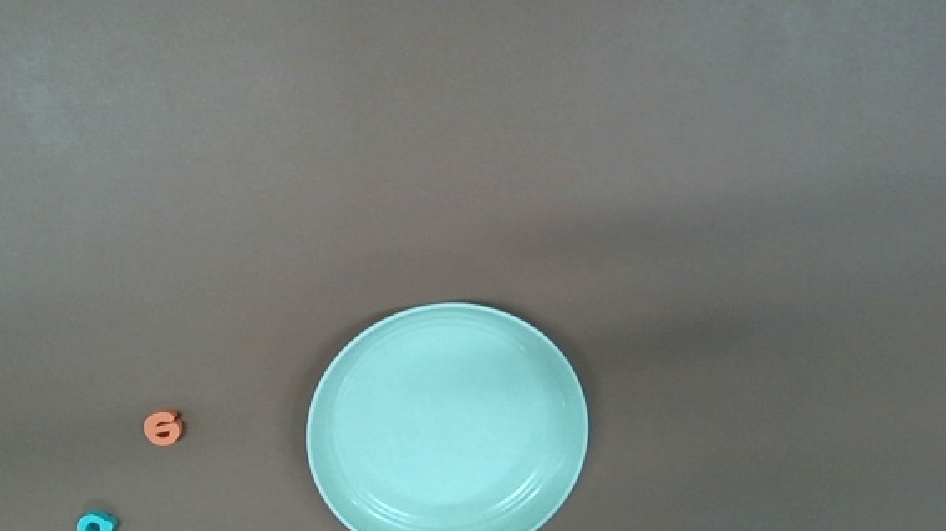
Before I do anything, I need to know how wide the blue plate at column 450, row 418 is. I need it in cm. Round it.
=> 20 cm
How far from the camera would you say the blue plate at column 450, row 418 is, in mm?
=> 472 mm
